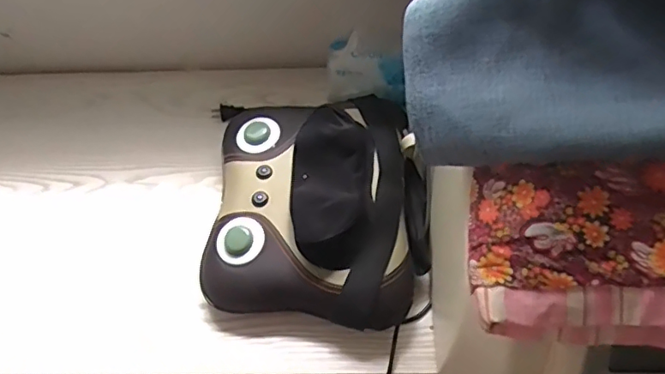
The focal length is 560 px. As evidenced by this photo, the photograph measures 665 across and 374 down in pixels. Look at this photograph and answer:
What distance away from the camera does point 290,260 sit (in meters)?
0.662

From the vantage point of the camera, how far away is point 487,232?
48.2cm

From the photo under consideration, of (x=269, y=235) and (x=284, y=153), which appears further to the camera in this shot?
(x=284, y=153)

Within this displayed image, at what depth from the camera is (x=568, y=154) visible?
1.441 ft

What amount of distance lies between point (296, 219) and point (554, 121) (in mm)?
329

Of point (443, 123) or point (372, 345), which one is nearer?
point (443, 123)

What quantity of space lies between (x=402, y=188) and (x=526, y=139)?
299mm

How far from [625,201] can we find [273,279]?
39.2 centimetres

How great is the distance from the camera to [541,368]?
51.2 cm

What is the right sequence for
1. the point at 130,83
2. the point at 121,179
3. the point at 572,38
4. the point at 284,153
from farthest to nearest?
the point at 130,83, the point at 121,179, the point at 284,153, the point at 572,38

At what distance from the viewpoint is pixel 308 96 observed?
923 millimetres

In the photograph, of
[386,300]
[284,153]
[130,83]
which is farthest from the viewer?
[130,83]

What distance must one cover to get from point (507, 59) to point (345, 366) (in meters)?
0.402

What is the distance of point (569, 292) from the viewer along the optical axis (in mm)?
452

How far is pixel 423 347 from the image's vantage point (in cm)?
68.2

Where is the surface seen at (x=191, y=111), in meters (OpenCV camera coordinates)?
(-0.245, -0.130, 0.968)

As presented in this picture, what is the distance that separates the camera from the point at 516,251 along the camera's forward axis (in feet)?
1.519

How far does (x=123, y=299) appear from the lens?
84.7 cm

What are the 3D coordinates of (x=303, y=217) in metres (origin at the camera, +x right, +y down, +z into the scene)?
(-0.034, 0.036, 0.664)

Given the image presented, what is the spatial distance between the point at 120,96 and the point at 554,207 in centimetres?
78.5

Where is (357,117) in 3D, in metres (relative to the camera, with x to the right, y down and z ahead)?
(0.035, -0.095, 0.770)

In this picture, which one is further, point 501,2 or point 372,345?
point 372,345

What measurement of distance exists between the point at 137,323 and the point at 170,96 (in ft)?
1.291
